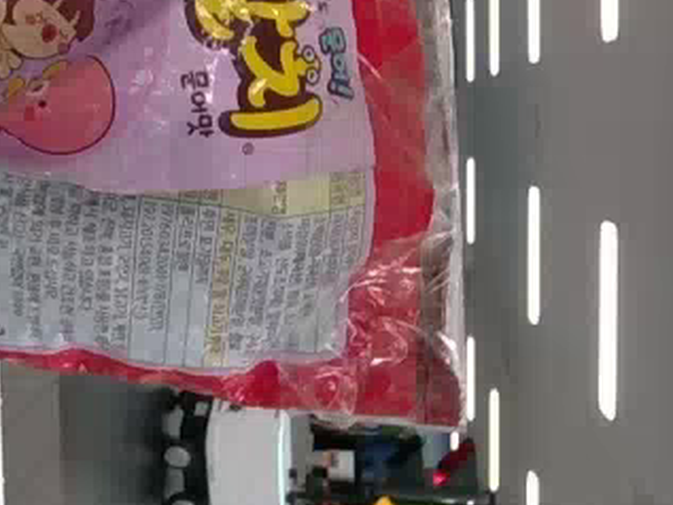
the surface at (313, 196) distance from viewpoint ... 8.0 inches
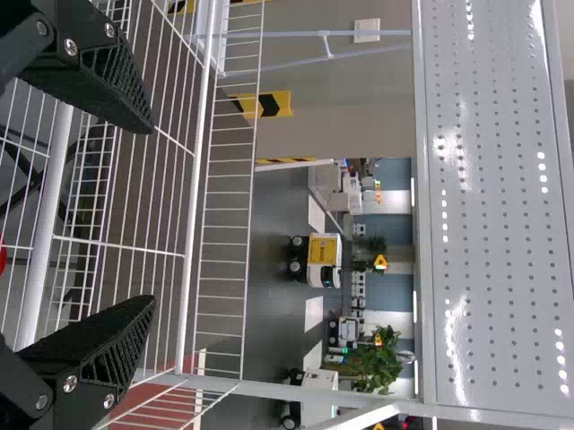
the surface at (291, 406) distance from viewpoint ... 176.3 inches
